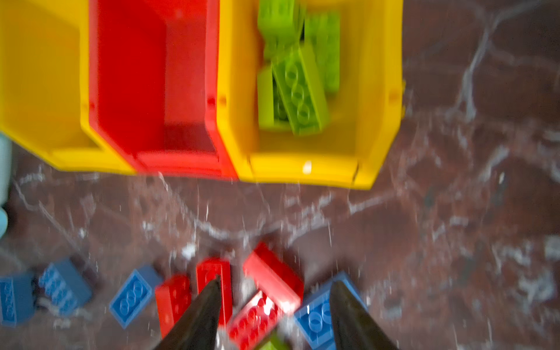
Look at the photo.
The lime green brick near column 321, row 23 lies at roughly 17.8 centimetres from the camera.
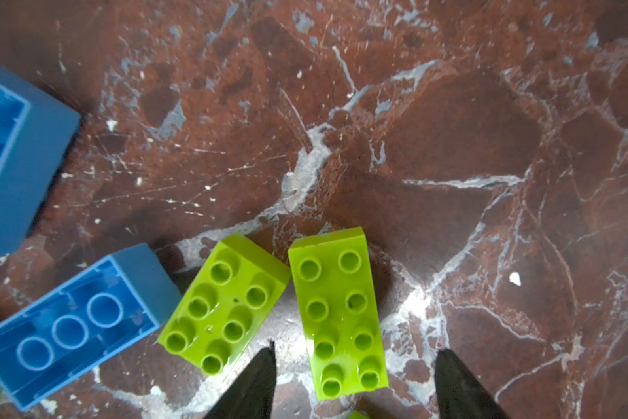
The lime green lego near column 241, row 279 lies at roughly 10.8 centimetres from the camera.
